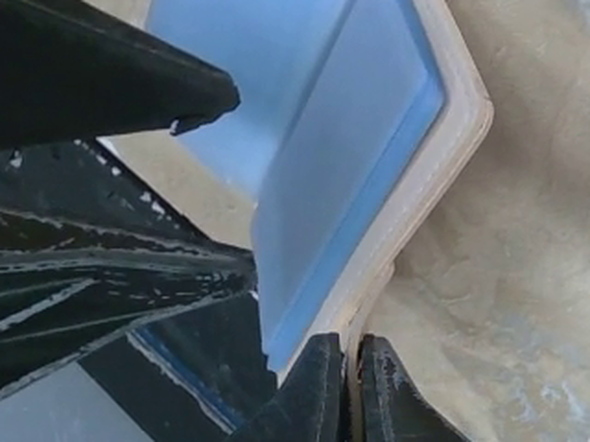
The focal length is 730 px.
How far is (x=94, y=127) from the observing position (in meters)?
0.192

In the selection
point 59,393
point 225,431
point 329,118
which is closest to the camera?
point 329,118

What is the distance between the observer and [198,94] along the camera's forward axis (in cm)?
18.6

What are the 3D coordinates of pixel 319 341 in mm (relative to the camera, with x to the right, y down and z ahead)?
(5, 23, 136)

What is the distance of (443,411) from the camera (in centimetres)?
22.9

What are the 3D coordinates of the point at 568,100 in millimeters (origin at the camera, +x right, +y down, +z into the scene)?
(67, -30, 175)

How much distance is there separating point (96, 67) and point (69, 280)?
0.180 ft

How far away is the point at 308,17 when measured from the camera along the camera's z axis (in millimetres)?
213

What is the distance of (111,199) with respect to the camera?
0.301 meters

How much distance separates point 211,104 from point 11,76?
0.152 ft

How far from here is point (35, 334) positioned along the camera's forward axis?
16.2 centimetres

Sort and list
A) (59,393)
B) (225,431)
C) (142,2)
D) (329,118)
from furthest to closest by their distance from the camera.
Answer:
1. (59,393)
2. (225,431)
3. (142,2)
4. (329,118)

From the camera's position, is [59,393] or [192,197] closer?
[192,197]

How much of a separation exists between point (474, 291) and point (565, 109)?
0.197 ft

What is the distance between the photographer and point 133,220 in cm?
29.6

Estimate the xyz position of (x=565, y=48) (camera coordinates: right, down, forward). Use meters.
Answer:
(0.065, -0.042, 0.172)

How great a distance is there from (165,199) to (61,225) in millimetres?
146

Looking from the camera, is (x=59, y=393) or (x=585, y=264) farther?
(x=59, y=393)

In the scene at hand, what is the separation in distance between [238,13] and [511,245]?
108 mm

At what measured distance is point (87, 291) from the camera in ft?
0.503

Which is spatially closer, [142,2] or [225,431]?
[142,2]

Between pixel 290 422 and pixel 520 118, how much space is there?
0.119 metres

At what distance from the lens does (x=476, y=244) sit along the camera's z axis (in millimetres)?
203
